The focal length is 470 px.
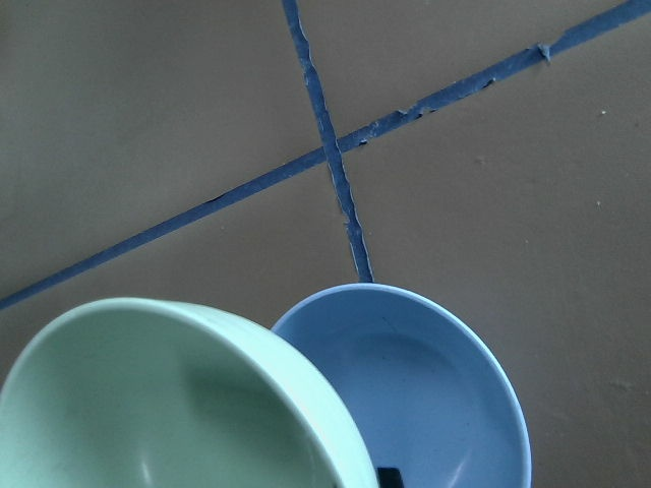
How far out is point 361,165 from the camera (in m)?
0.286

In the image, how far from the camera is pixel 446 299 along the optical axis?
0.841ft

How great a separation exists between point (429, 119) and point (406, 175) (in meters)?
0.034

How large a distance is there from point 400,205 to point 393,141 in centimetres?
3.9

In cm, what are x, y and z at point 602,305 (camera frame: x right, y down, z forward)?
(13.1, 3.0, 22.2)

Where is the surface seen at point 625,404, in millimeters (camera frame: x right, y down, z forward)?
(137, 74, 215)

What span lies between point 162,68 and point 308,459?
1.045 feet

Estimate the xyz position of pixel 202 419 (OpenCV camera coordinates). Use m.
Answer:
(-0.052, 0.074, 0.196)

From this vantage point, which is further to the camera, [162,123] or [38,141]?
[38,141]

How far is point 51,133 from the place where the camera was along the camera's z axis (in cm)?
43.9

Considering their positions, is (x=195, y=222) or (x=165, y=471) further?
(x=195, y=222)

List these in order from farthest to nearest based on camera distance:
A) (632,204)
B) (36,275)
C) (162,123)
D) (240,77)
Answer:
(36,275) > (162,123) > (240,77) > (632,204)

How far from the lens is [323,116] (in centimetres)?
30.0

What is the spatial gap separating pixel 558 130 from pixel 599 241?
0.059 metres

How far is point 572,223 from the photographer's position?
23.1cm

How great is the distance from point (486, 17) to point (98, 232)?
0.333 metres

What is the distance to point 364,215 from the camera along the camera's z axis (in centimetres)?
28.2

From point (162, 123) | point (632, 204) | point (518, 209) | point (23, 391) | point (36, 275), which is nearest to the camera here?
point (23, 391)

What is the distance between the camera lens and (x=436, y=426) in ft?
0.807

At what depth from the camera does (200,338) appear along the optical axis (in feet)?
0.607

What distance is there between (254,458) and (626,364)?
0.565 ft

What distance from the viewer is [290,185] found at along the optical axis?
1.014ft
